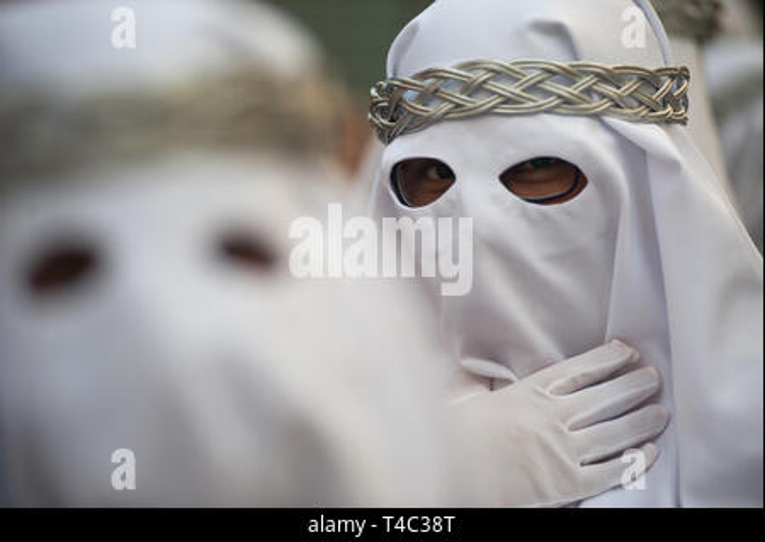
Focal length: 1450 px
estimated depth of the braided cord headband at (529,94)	88.2 cm
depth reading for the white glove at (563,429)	88.2 cm
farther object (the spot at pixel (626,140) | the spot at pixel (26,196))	The spot at pixel (626,140)
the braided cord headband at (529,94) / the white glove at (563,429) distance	20.5 cm
